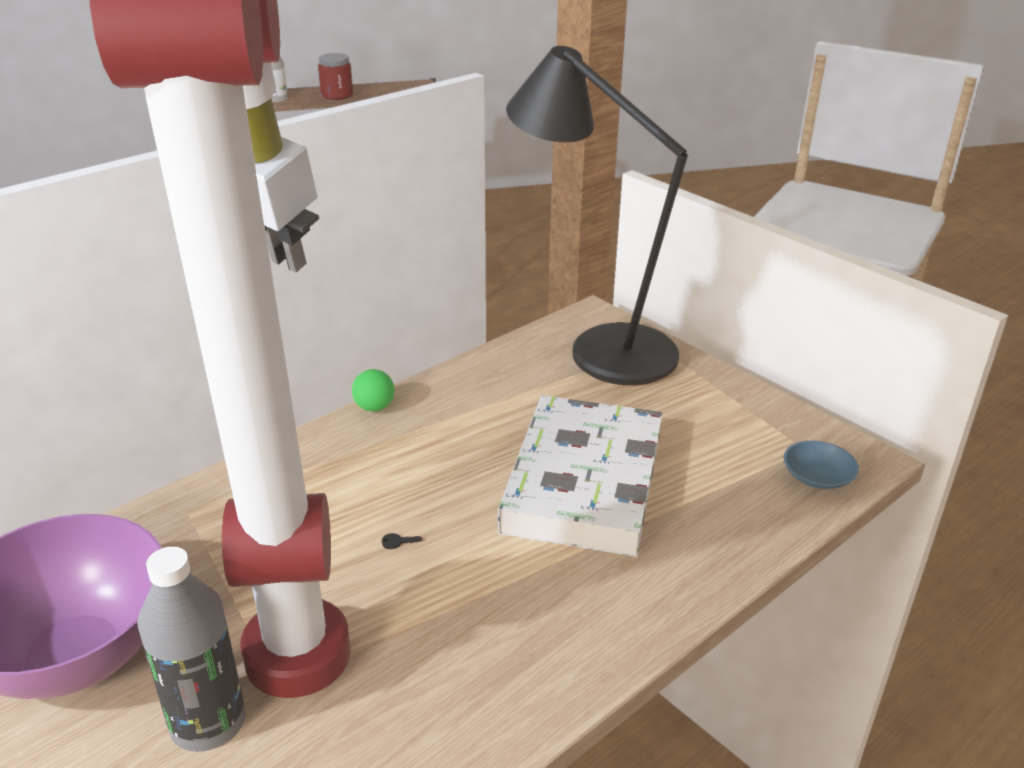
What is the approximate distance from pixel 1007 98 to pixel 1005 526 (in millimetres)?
2757

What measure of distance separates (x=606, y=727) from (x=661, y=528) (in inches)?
10.16

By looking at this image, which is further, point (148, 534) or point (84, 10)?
point (84, 10)

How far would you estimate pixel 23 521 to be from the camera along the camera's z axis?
132.6 cm

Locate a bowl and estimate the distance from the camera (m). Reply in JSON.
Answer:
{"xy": [821, 464], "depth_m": 1.161}

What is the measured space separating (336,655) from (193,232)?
428 millimetres

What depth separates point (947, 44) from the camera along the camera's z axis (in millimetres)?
4092

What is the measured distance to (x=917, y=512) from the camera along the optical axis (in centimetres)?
128.0

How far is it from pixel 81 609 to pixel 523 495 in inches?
17.92

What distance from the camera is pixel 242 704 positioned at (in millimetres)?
853

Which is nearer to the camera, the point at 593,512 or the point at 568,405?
the point at 593,512

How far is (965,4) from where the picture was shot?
4013 millimetres

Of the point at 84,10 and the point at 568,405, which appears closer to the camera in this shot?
the point at 568,405

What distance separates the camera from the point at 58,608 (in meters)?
0.96

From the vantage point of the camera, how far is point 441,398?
4.185ft

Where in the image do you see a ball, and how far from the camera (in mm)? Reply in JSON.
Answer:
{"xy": [373, 390], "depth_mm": 1215}

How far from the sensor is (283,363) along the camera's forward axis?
2.355 feet

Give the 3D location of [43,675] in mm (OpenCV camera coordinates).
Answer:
(-383, 238, 804)

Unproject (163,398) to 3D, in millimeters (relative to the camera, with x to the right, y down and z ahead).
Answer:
(-494, 21, 1392)
